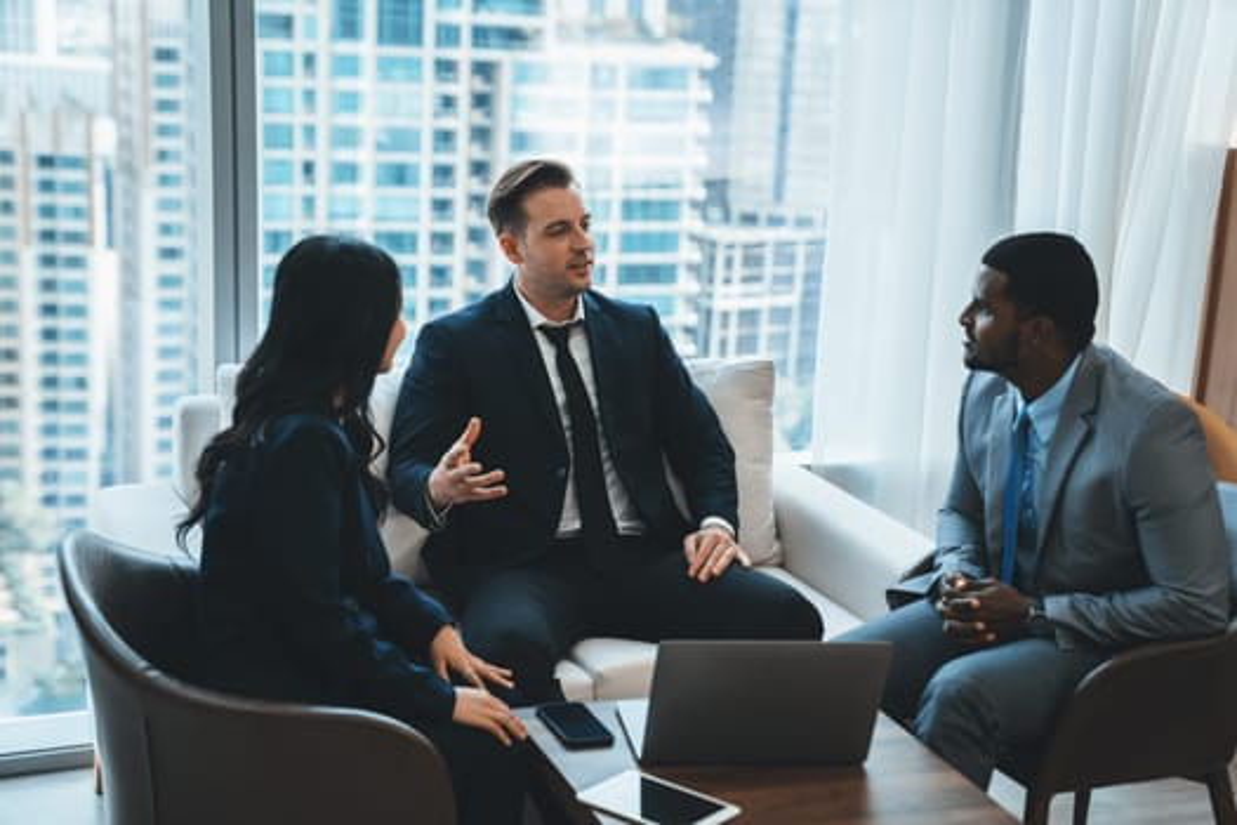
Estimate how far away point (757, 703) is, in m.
2.154
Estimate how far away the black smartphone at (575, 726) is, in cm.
229.1
